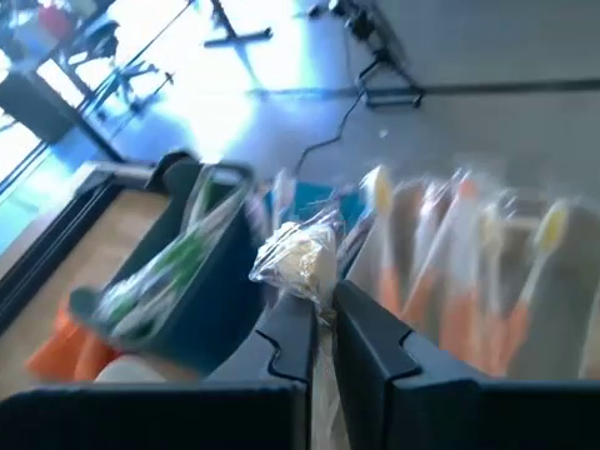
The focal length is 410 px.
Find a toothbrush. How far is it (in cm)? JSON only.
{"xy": [549, 236], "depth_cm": 23.7}
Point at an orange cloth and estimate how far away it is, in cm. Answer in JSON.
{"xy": [74, 355], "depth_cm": 43.1}
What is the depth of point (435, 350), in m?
0.066
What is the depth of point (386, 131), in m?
1.813
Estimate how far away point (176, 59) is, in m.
3.522
